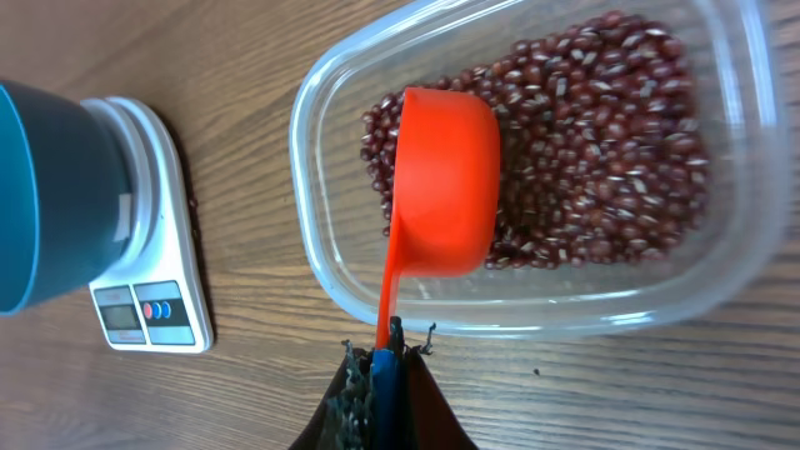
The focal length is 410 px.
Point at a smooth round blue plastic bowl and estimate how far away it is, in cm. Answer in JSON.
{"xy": [65, 183], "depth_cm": 25.0}
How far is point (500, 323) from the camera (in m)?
0.209
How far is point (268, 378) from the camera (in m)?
0.303
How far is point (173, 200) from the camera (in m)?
0.312
